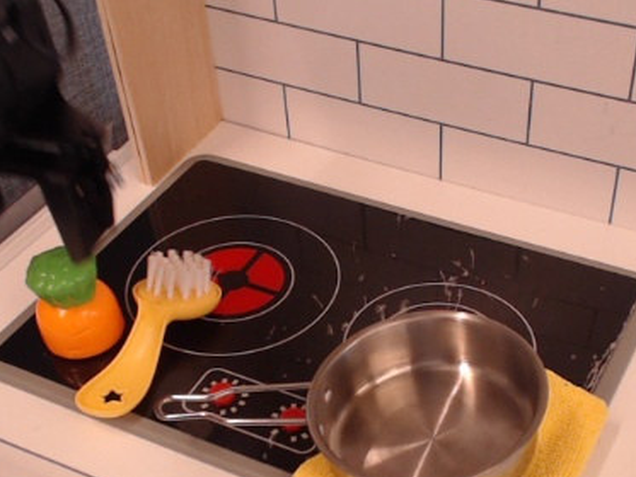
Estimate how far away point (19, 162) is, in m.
0.420
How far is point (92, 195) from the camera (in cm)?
42.0
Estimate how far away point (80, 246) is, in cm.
43.4
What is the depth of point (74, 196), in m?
0.411
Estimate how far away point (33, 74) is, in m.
0.410
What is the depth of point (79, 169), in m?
0.409
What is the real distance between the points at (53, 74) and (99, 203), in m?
0.055
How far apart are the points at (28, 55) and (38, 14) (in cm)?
1.7
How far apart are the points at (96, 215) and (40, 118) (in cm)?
5.0
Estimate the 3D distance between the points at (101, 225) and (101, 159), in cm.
4.8
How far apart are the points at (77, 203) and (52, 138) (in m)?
0.027
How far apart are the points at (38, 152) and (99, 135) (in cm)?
4.0
